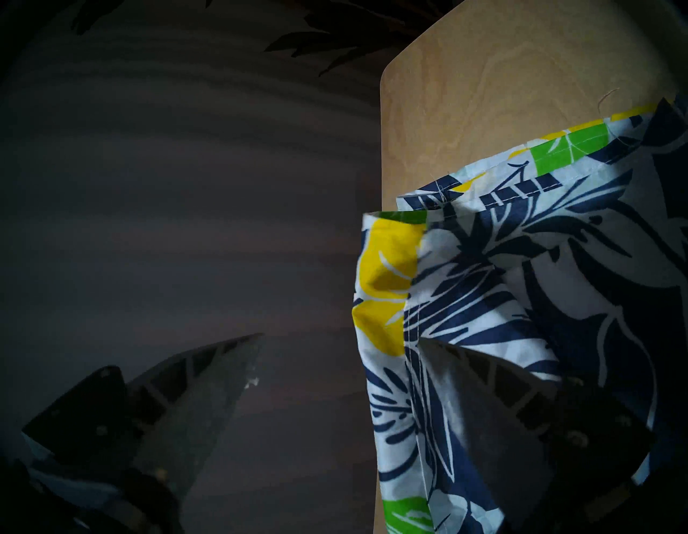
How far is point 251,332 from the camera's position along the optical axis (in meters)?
0.673

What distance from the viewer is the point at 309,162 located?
75.2 cm

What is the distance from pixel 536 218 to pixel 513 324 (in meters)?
0.062

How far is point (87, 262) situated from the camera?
506 millimetres

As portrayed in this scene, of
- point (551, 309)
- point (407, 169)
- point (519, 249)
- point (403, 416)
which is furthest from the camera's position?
point (407, 169)

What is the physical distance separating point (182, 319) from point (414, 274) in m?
0.613

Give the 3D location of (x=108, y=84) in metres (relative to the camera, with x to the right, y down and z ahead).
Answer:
(-0.594, -0.462, 0.509)

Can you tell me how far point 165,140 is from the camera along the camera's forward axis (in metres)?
0.584

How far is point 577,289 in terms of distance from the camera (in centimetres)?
11.5

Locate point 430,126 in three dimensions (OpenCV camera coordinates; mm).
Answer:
(77, -118, 212)

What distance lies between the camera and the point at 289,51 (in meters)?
0.726

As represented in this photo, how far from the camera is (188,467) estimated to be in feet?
0.211

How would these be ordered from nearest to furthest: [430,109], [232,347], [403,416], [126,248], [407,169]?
[232,347] → [403,416] → [430,109] → [407,169] → [126,248]

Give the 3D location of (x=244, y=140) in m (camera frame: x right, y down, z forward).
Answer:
(-0.255, -0.333, 0.671)

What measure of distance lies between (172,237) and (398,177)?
1.876ft

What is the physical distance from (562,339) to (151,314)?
2.367ft

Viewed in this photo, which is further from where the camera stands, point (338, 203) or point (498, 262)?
point (338, 203)

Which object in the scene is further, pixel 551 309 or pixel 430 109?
pixel 430 109

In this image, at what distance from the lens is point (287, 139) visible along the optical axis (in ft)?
2.376

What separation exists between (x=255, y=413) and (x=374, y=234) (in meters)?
0.698

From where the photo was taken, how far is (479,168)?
0.560 ft

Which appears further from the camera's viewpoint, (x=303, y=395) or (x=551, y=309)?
(x=303, y=395)

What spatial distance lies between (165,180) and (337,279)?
1.717 ft
